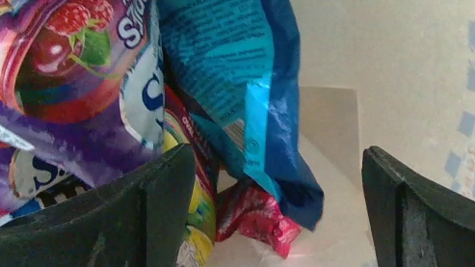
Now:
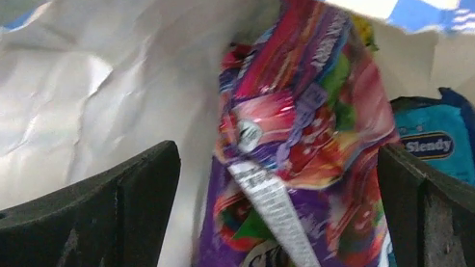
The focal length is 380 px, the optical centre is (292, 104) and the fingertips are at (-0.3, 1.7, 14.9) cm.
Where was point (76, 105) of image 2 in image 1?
out of view
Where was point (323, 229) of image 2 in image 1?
out of view
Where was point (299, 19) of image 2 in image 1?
out of view
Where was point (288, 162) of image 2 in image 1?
out of view
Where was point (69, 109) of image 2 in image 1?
out of view
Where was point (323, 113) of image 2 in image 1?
out of view
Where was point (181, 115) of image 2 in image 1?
out of view
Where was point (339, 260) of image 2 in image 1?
[36, 118]
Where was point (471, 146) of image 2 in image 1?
out of view
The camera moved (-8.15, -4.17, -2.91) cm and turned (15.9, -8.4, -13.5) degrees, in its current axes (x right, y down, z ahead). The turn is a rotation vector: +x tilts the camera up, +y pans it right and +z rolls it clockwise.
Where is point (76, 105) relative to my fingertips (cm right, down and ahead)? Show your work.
Match in image 1: out of view, so can't triangulate
Estimated depth ≈ 15.2 cm
Right of the camera = (x - centre x) * depth / focal length = (76 - 292) * 15.2 / 380 = -8.6 cm
Down from the camera = (y - centre y) * depth / focal length = (105 - 104) * 15.2 / 380 = 0.0 cm
From the fingertips = (right, down, depth) - fingertips = (-8.6, 0.0, 15.2) - (-0.3, 1.7, 14.9) = (-8.3, -1.7, 0.3) cm
Between the fingers? no
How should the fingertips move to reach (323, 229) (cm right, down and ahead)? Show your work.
Match in image 1: out of view, so can't triangulate
Estimated depth ≈ 14.4 cm
Right of the camera = (x - centre x) * depth / focal length = (323 - 292) * 14.4 / 380 = 1.2 cm
Down from the camera = (y - centre y) * depth / focal length = (229 - 104) * 14.4 / 380 = 4.7 cm
From the fingertips = (right, down, depth) - fingertips = (1.2, 4.7, 14.4) - (-0.3, 1.7, 14.9) = (1.5, 3.0, -0.5) cm
Between the fingers? maybe
